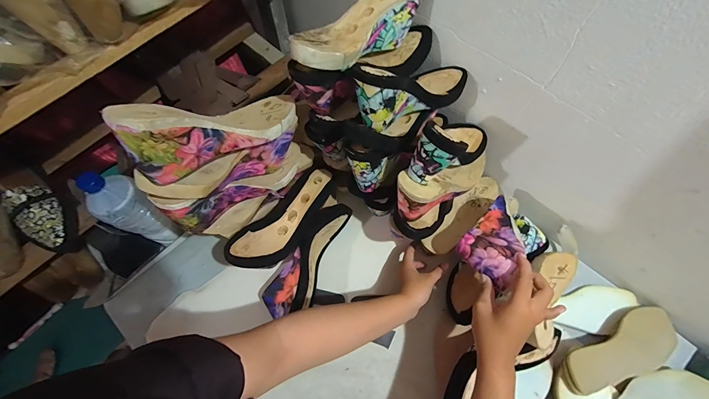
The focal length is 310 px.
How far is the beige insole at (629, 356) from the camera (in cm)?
49.9
